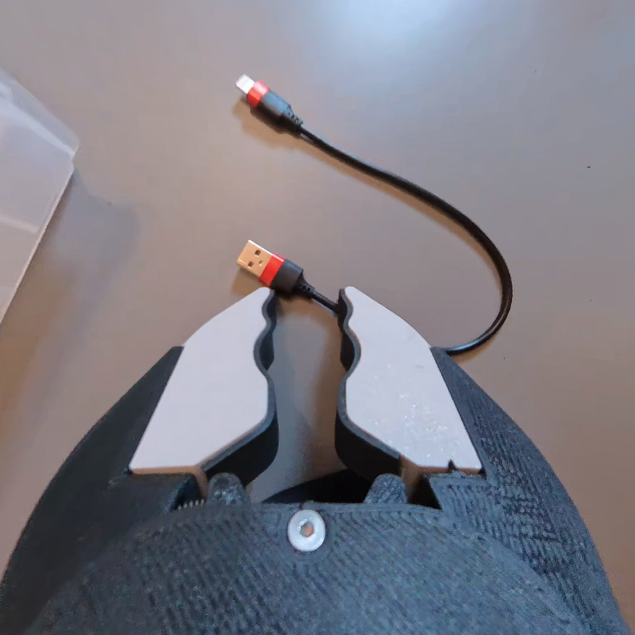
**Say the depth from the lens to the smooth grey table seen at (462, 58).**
Maybe 14.7 cm.

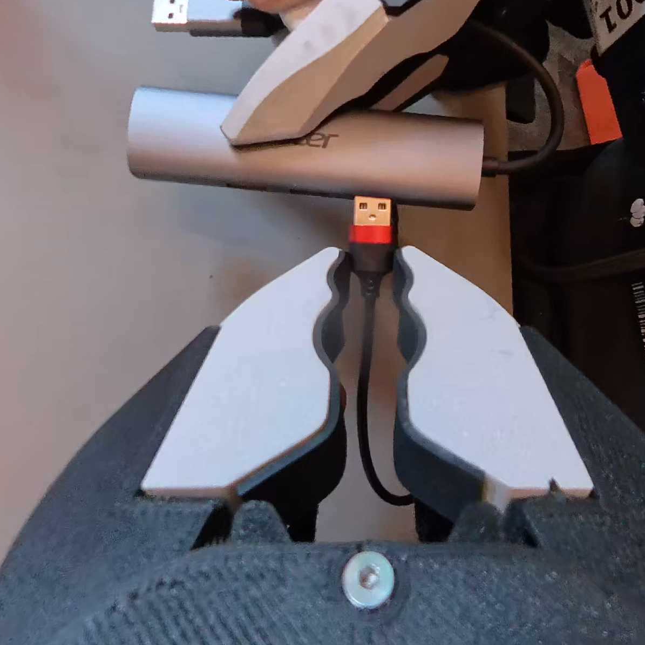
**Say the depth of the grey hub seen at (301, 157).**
Maybe 13.2 cm.

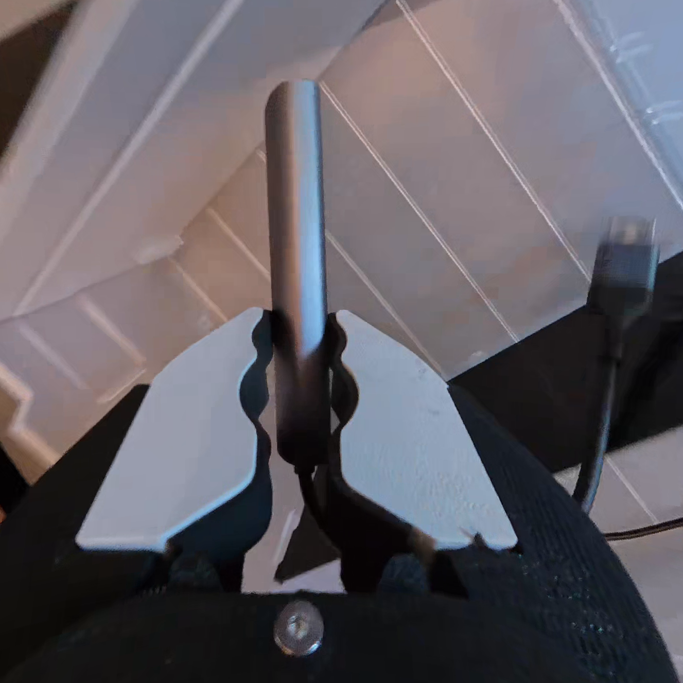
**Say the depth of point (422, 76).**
Maybe 15.2 cm.

